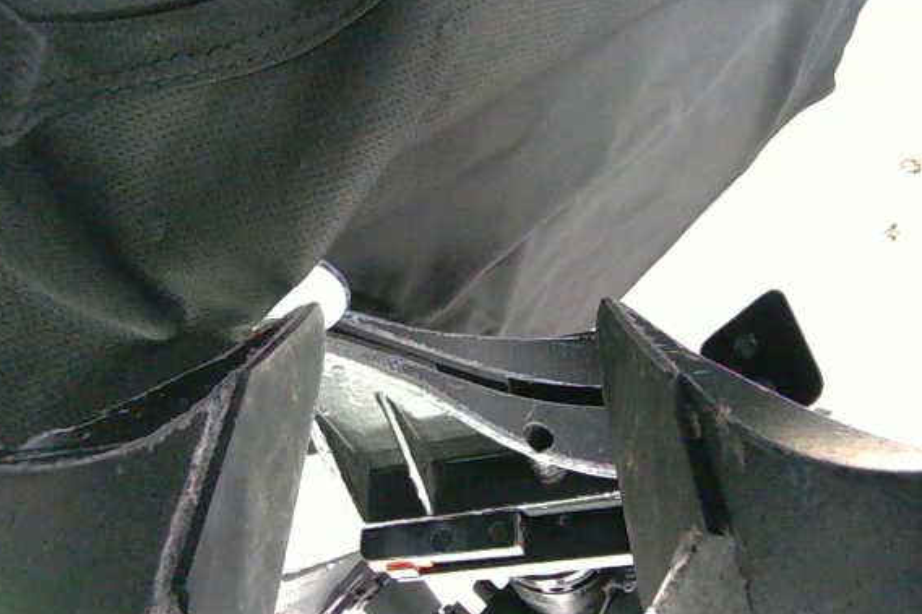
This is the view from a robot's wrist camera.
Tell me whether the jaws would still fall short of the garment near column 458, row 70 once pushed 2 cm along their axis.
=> yep
